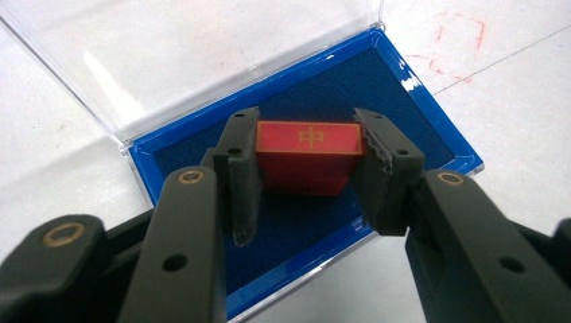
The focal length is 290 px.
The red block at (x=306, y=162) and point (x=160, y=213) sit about 2.0 inches from each other.
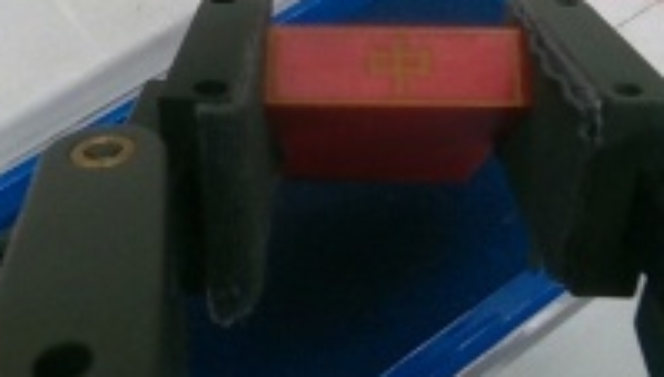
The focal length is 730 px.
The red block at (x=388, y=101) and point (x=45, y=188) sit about 1.8 inches from each other.
